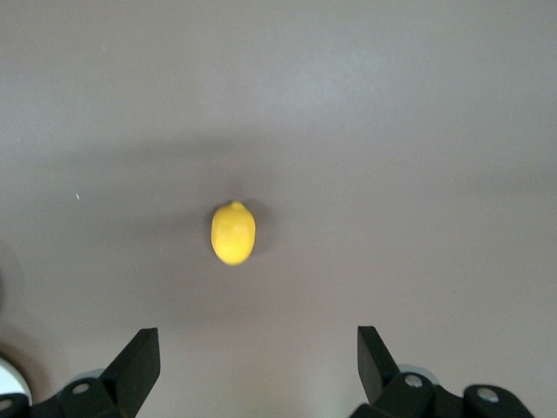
* **measured distance point <313, 156> to point <402, 319> (mm):** 323
* **camera range to point <313, 156> (mm):** 498
* **line length point <28, 51> to point <225, 198> (mm):** 327
* **point <388, 206> z distance from camera (mm):** 523
* **sensor-to-point <360, 137> distance (mm):** 492
* **point <402, 319> distance from lens (mm):** 579
* **point <36, 15> depth value (mm):** 437
